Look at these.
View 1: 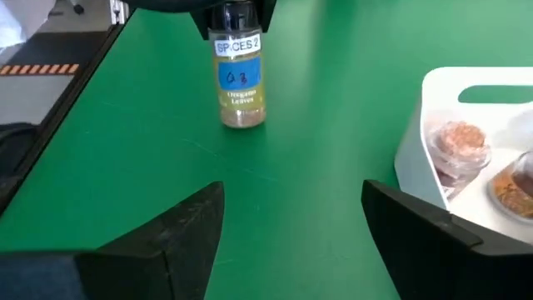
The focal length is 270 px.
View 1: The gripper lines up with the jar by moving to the right.
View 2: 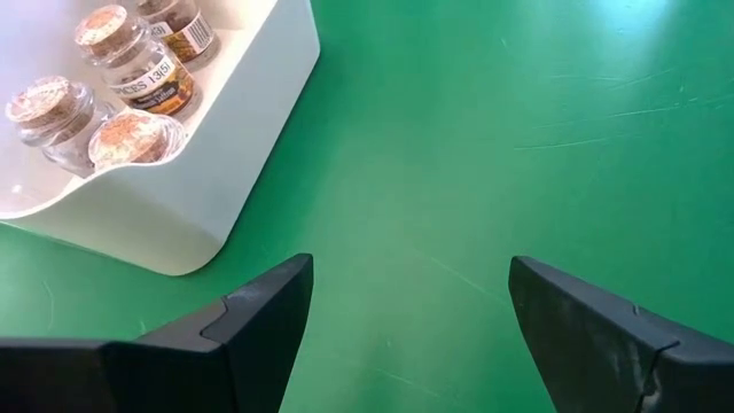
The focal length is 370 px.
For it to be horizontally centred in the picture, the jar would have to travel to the right.
